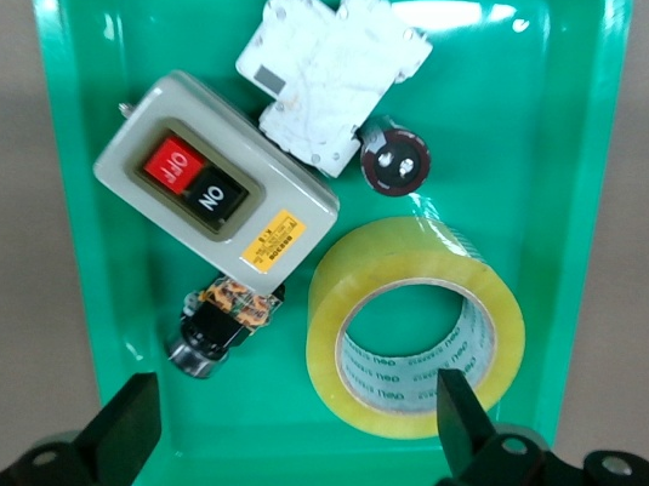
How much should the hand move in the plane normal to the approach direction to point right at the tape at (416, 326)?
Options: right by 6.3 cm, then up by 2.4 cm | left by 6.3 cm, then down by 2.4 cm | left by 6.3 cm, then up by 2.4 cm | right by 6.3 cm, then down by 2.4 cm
right by 6.3 cm, then down by 2.4 cm

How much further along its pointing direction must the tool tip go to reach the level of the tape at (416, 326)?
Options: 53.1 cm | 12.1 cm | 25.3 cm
12.1 cm

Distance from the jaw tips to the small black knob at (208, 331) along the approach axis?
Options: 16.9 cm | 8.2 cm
8.2 cm

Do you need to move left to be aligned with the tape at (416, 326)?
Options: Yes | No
No

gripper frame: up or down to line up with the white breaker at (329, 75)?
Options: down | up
up

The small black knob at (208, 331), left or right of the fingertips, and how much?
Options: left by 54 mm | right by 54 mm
left by 54 mm

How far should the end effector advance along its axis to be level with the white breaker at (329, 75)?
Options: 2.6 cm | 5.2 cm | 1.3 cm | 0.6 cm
5.2 cm

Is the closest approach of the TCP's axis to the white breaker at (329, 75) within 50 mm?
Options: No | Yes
No

